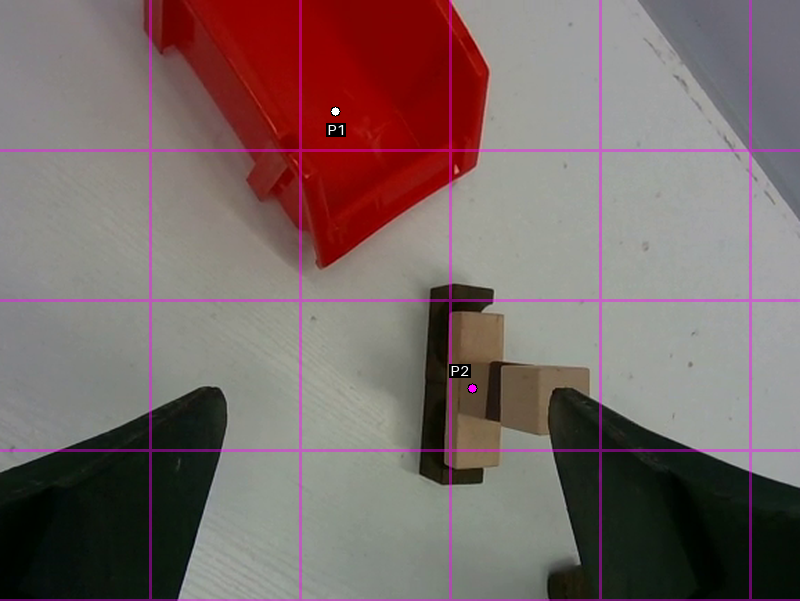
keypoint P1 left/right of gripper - Left.
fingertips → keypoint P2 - 16 cm.
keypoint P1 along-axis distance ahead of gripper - 24 cm.
